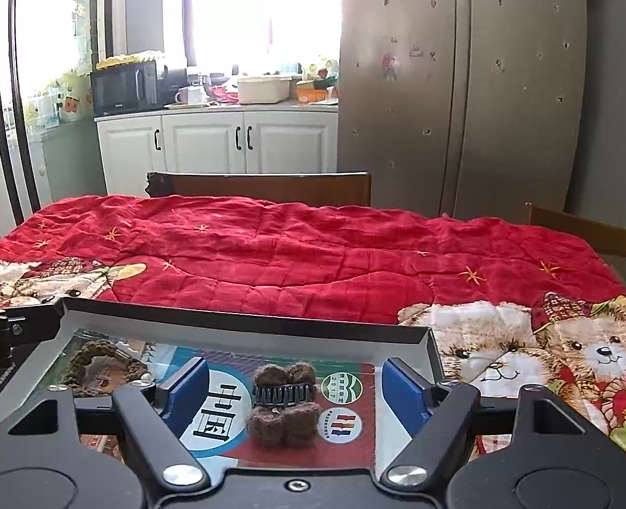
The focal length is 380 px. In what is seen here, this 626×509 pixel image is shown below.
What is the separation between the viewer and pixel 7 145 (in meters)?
1.35

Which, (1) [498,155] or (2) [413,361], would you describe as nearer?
(2) [413,361]

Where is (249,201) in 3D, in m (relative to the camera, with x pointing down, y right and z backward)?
(-0.078, -0.094, -0.558)

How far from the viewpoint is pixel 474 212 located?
4.401 feet

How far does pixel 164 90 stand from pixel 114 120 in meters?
0.33

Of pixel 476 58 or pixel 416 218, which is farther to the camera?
pixel 476 58

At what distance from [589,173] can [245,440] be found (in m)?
1.50

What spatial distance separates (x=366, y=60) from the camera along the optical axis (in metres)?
1.18

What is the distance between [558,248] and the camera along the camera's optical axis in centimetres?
46.6

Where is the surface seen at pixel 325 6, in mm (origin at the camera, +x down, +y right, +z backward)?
(-1361, 82, -1788)

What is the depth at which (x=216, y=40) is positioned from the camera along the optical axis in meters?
1.98

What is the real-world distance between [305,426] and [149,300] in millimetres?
229

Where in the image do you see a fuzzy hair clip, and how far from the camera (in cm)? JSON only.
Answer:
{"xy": [284, 403], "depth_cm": 21.7}

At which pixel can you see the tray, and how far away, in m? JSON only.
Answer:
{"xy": [248, 319], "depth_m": 0.287}

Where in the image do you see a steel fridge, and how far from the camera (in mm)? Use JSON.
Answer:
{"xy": [461, 81], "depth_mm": 1150}

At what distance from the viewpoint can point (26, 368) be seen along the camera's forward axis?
0.24 meters

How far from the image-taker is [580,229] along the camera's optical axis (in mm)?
601

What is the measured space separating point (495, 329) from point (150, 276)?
364mm

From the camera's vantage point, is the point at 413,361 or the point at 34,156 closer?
the point at 413,361

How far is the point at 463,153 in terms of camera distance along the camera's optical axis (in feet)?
4.14
